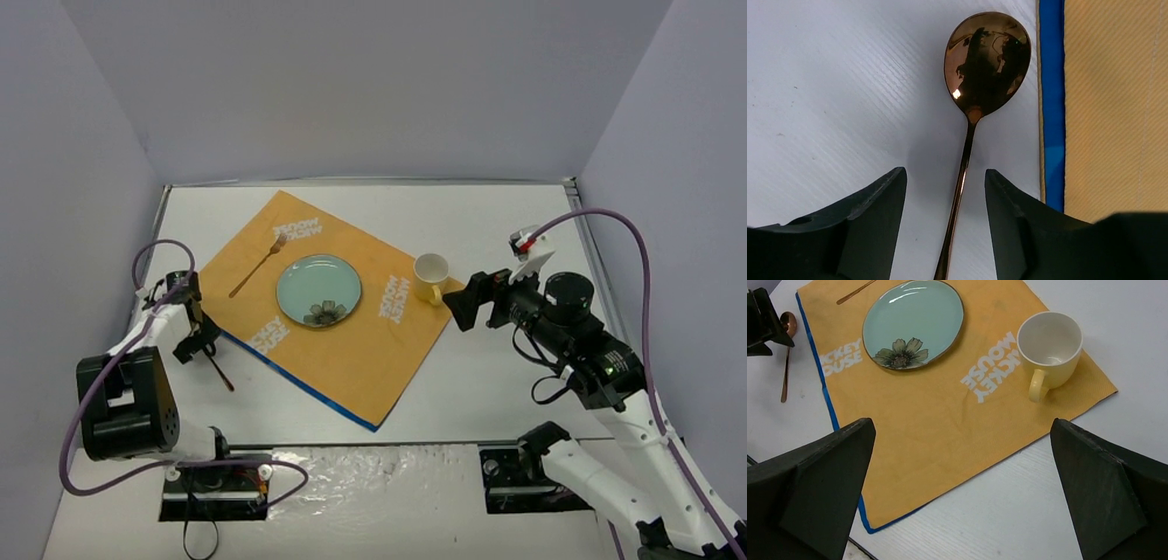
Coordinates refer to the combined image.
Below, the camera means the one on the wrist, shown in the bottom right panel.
The separation between the fingertips and the plate at x=915, y=323 measures 0.43 m.
The arm's lateral step to align the jaws with the cup at x=1049, y=345 is 0.13 m to the right.
Looking down the gripper's axis, the fingertips are behind the cup at x=1049, y=345 by 0.24 m.
